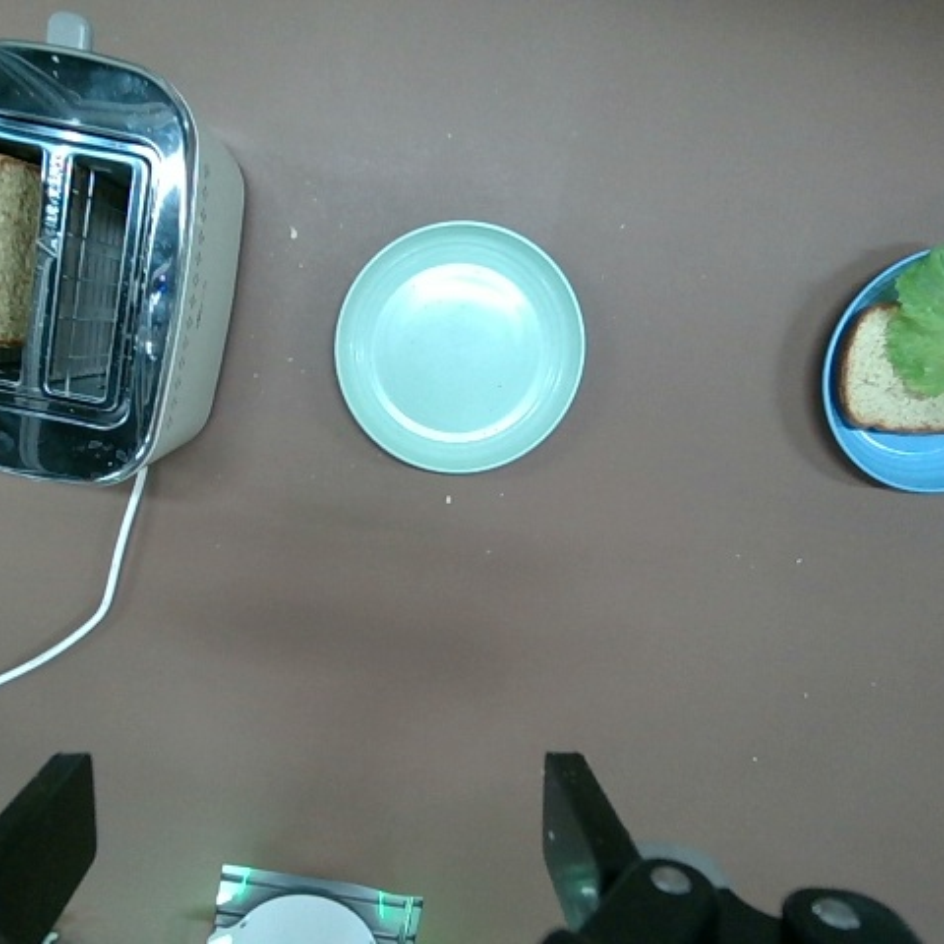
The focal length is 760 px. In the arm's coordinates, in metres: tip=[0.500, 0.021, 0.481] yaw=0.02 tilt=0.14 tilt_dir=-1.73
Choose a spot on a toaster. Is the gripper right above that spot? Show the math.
Toaster: at (177, 295)
Going straight down, the gripper lands at: (371, 431)
Error right in the image ≈ -0.108 m
Error up in the image ≈ 0.107 m
Image right, in the arm's axes = (cos(yaw), sin(yaw)) = (cos(0.02), sin(0.02)) = (1.000, 0.020)
Image up, in the arm's axes = (-sin(yaw), cos(yaw)) = (-0.020, 1.000)
Move = error right * image right + error up * image up = -0.108 * (1.000, 0.020) + 0.107 * (-0.020, 1.000) = (-0.110, 0.105) m
Target = tip + move = (0.500, 0.021) + (-0.110, 0.105) = (0.390, 0.126) m
Length of the move = sqrt((-0.110)^2 + 0.105^2) = 0.152 m
Lined up (within 0.02 m)? 0.152 >= 0.02, so no
